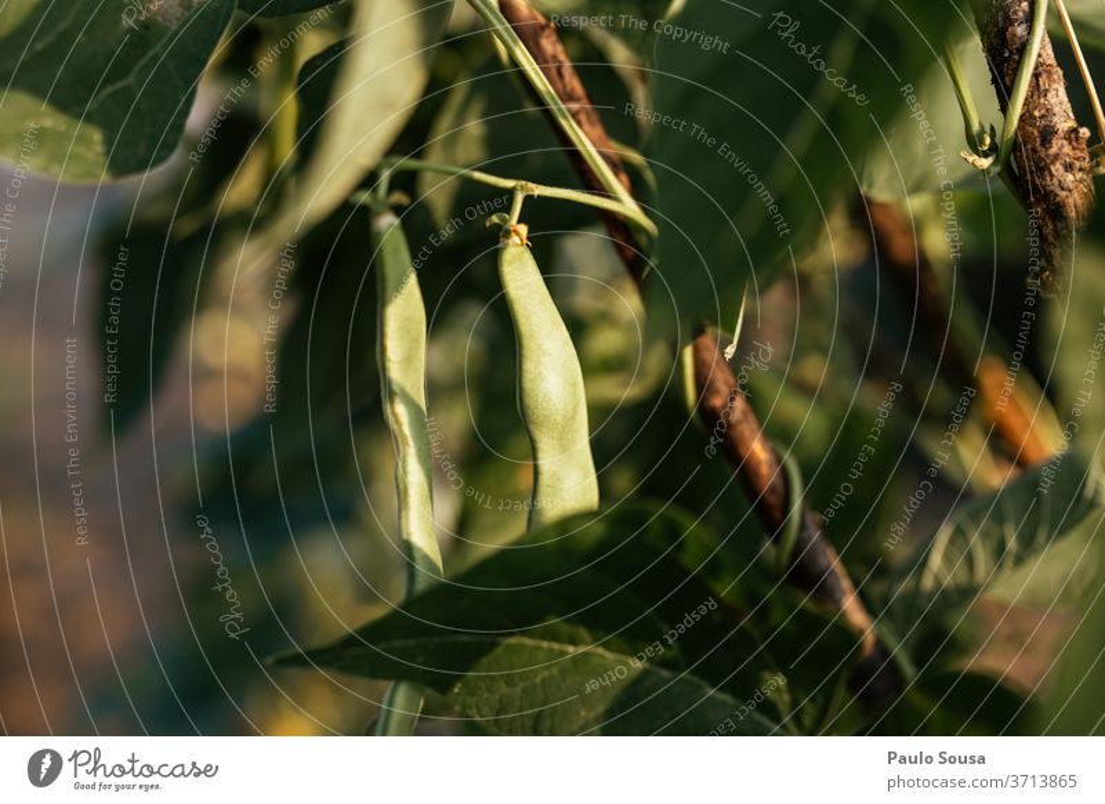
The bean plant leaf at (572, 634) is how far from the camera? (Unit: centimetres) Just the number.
38.5
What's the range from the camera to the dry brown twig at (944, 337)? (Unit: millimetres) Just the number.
525
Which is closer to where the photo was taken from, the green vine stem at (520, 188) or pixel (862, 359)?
green vine stem at (520, 188)
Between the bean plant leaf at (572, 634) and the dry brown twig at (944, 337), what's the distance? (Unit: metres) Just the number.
0.197
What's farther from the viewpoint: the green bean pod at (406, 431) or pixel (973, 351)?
pixel (973, 351)
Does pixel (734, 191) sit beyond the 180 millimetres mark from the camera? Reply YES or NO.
YES
